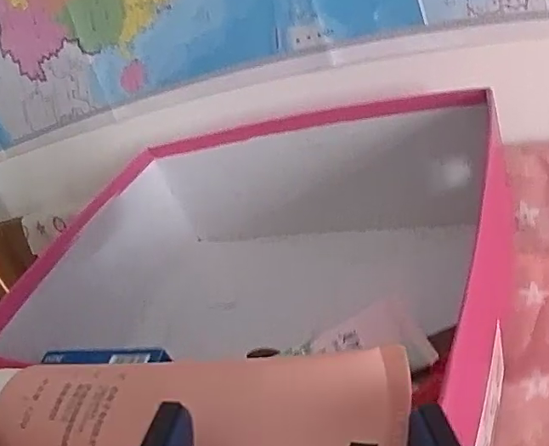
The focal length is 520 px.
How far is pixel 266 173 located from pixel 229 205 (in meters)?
0.056

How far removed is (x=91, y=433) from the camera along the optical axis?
0.457ft

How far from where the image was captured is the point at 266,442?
11.5 cm

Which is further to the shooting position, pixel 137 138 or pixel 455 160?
pixel 137 138

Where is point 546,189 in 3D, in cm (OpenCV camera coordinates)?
(19.1, -2.8, 33.6)

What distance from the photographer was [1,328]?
1.019 feet

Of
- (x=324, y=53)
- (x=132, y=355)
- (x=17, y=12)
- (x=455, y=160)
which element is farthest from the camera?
(x=17, y=12)

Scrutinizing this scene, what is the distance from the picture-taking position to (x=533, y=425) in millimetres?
223

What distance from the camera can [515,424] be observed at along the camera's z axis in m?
0.228

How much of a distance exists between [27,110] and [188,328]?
1.195 ft

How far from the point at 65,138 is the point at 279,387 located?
0.531m

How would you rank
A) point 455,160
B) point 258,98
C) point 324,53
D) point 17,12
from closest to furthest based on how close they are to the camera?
1. point 455,160
2. point 324,53
3. point 258,98
4. point 17,12

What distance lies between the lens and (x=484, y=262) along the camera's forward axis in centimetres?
20.4

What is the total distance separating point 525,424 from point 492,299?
0.071 metres

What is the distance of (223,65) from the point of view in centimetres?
43.2

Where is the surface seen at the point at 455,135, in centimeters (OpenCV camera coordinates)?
(12.0, -6.1, 33.4)

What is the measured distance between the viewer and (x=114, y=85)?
0.494 m

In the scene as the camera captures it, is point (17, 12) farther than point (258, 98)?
Yes

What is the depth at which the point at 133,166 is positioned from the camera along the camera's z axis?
43.6cm

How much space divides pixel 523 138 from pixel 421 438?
0.316 m

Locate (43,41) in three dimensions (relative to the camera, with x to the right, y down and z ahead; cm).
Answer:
(-24.6, -20.0, 50.1)

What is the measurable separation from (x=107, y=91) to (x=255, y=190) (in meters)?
0.199

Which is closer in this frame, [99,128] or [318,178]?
[318,178]
